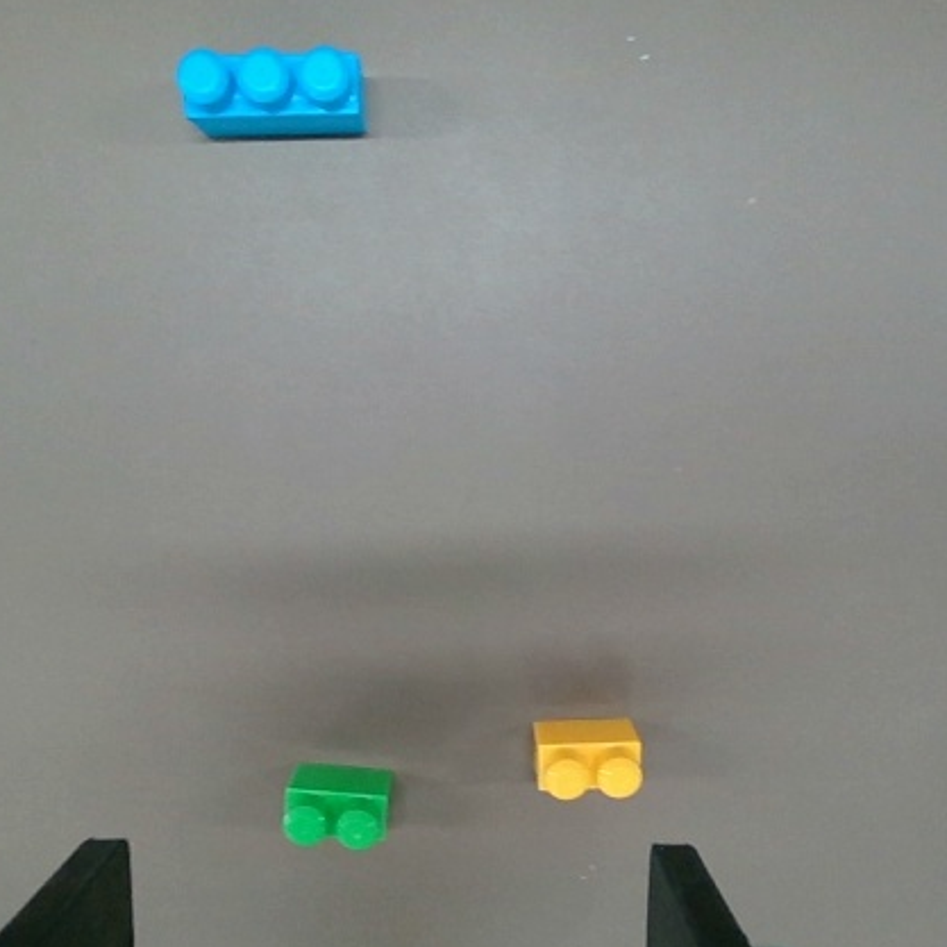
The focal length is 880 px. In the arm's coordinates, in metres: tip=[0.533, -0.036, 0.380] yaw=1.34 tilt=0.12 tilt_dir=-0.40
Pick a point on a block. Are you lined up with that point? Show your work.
Block: at (264, 91)
Spot straight below the gripper: (446, 501)
Error right in the picture ≈ -0.090 m
Error up in the picture ≈ 0.225 m
Picture right, in the arm's axes = (cos(yaw), sin(yaw)) = (cos(1.34), sin(1.34)) = (0.229, 0.973)
Picture up, in the arm's axes = (-sin(yaw), cos(yaw)) = (-0.973, 0.229)
Move = error right * picture right + error up * picture up = -0.090 * (0.229, 0.973) + 0.225 * (-0.973, 0.229) = (-0.240, -0.036) m
Target = tip + move = (0.533, -0.036) + (-0.240, -0.036) = (0.293, -0.072) m
Length of the move = sqrt((-0.240)^2 + (-0.036)^2) = 0.243 m
Lined up (within 0.02 m)? 0.243 >= 0.02, so no
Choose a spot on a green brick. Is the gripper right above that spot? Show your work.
Green brick: at (334, 800)
Spot straight below the gripper: (446, 501)
Error right in the picture ≈ -0.070 m
Error up in the picture ≈ -0.176 m
Picture right, in the arm's axes = (cos(yaw), sin(yaw)) = (cos(1.34), sin(1.34)) = (0.229, 0.973)
Picture up, in the arm's axes = (-sin(yaw), cos(yaw)) = (-0.973, 0.229)
Move = error right * picture right + error up * picture up = -0.070 * (0.229, 0.973) + (-0.176) * (-0.973, 0.229) = (0.155, -0.108) m
Target = tip + move = (0.533, -0.036) + (0.155, -0.108) = (0.688, -0.144) m
Length of the move = sqrt(0.155^2 + (-0.108)^2) = 0.189 m
Lined up (within 0.02 m)? 0.189 >= 0.02, so no
